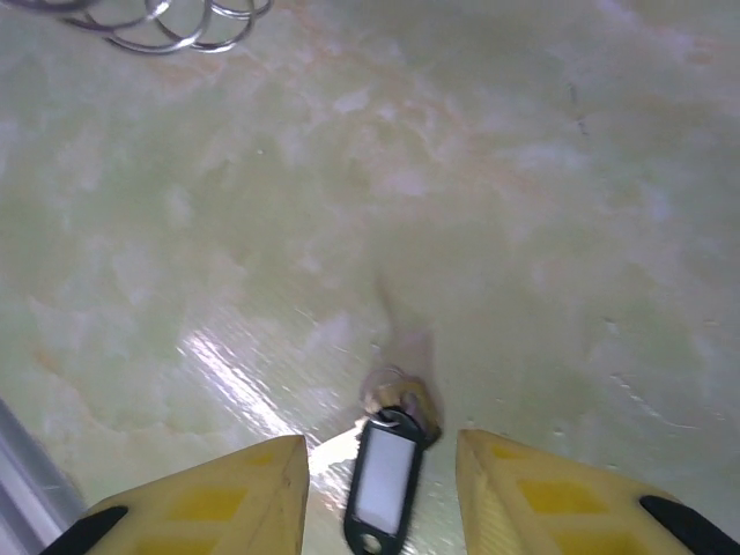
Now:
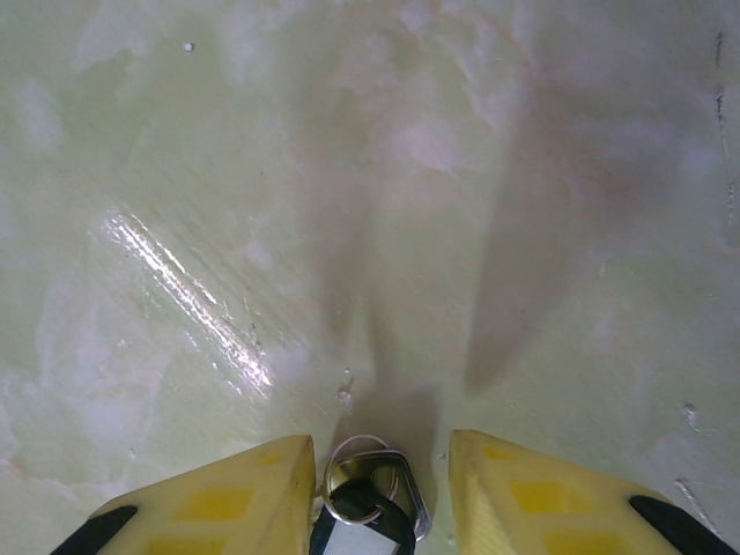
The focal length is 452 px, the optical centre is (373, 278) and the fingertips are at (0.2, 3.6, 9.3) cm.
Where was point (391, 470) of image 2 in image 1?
[408, 392]
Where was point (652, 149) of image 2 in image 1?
[546, 159]
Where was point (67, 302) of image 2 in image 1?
[195, 313]
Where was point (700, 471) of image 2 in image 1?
[628, 365]
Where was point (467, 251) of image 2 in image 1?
[440, 241]
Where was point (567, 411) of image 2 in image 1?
[524, 336]
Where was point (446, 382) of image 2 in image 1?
[439, 327]
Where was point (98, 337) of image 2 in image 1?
[215, 333]
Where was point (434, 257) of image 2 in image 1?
[419, 249]
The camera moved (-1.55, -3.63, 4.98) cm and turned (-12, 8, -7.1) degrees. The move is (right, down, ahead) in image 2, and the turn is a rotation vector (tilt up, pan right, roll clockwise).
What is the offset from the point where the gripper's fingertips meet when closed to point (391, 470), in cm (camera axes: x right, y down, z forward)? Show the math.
Same point in image 1: (408, 392)
Lens distortion: small
Corrected for the turn = (408, 392) rotated by (12, -8, 7.1) degrees = (336, 295)
Parallax in y = 295 - 470 = -175 px
Pixels from centre = 295 - 278 = 17 px
Depth = (focal length × move down - pixels from centre × move ahead) / parallax = (452 × (-3.63) - 17 × 4.98) / (-175) = (-1640.76 - 84.66) / (-175) = -1725.42 / (-175) = 9.9 cm
Right of the camera = (x - centre x) × depth / focal length = (391 - 373) × 9.9 / 452 = 0.4 cm
Down from the camera = (y - centre y) × depth / focal length = (470 - 278) × 9.9 / 452 = 4.2 cm
Offset = (right, down, depth) - fingertips = (0.4, 4.2, 9.9) - (0.2, 3.6, 9.3) = (0.2, 0.6, 0.6) cm
Would closing now pinch that exact spot? yes
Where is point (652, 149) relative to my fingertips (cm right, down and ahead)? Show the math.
Same point in image 1: (546, 159)
Lens distortion: small
Corrected for the turn = (546, 159) rotated by (12, -8, 7.1) degrees = (506, 79)
Parallax in x = 506 - 652 = -146 px
Pixels from centre = 506 - 373 = 133 px
Depth = (focal length × move right - pixels from centre × move ahead) / parallax = (452 × (-1.55) - 133 × 4.98) / (-146) = (-700.6 - 662.34) / (-146) = -1362.94 / (-146) = 9.3 cm
Right of the camera = (x - centre x) × depth / focal length = (652 - 373) × 9.3 / 452 = 5.7 cm
Down from the camera = (y - centre y) × depth / focal length = (149 - 278) × 9.3 / 452 = -2.7 cm
Offset = (right, down, depth) - fingertips = (5.7, -2.7, 9.3) - (0.2, 3.6, 9.3) = (5.5, -6.3, 0.0) cm
Would closing now pinch that exact spot? no
